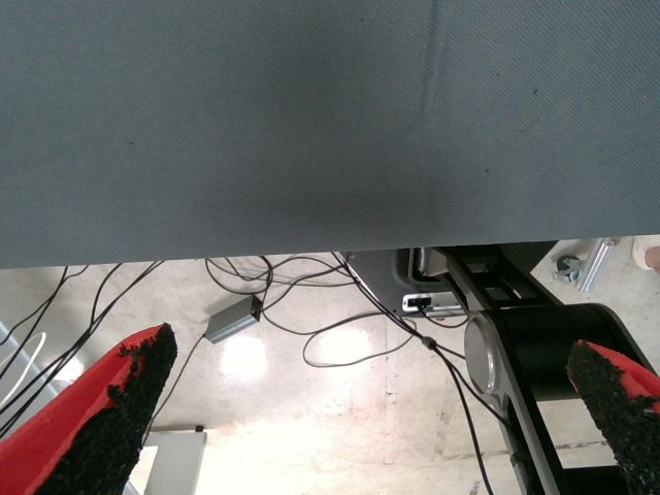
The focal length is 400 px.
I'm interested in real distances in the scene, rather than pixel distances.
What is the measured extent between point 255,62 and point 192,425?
6.671ft

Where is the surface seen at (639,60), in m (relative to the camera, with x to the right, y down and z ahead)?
(0.123, -0.077, 0.161)

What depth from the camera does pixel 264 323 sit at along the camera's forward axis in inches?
57.43

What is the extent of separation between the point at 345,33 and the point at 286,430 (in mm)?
1995

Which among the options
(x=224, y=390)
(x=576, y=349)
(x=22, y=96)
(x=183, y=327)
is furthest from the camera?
(x=224, y=390)

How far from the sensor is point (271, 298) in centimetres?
138.8

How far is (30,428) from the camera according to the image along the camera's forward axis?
6.1cm

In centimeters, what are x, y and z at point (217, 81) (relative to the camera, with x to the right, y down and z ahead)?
(-4.8, -6.8, 15.9)

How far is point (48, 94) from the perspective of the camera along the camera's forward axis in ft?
0.522

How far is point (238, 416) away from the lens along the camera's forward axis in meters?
1.814

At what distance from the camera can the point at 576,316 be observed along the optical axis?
1.659 feet

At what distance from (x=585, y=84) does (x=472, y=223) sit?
0.249 ft

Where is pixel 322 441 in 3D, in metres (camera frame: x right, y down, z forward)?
(-0.073, 0.941, 1.974)

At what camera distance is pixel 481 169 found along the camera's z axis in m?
0.187

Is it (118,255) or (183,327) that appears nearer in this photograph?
(118,255)

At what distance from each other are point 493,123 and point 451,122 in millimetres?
19

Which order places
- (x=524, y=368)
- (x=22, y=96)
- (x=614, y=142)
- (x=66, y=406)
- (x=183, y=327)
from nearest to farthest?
(x=66, y=406) < (x=22, y=96) < (x=614, y=142) < (x=524, y=368) < (x=183, y=327)

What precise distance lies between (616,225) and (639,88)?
0.235 feet

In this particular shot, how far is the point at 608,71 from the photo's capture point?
163 millimetres

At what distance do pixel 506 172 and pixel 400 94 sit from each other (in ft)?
0.213

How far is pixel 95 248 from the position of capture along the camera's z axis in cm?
20.4

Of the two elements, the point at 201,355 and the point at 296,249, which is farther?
the point at 201,355

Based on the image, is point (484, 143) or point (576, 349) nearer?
point (576, 349)
